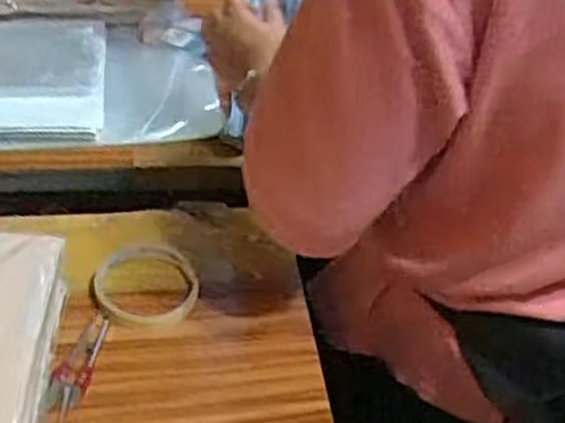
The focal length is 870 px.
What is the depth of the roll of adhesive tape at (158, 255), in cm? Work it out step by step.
Edges: (90, 286), (200, 286)
True size ≈ 9.2 cm
Size in the image = 200 - 90 = 110 px
Distance from the camera = focal length * true size / size in the image = 870 * 9.2 / 110 = 72.8 cm
